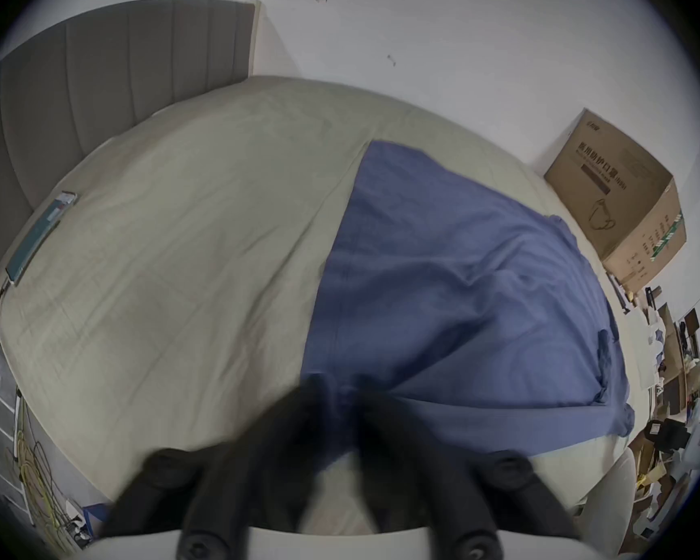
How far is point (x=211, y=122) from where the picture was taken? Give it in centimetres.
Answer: ~31 centimetres.
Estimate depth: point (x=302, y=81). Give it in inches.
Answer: ~25 inches.
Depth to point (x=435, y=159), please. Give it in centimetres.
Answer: ~39 centimetres.
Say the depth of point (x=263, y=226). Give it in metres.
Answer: ~0.19 metres.
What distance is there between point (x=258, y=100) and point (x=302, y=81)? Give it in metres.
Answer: ~0.38 metres.
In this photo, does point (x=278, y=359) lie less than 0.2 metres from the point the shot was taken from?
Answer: Yes.
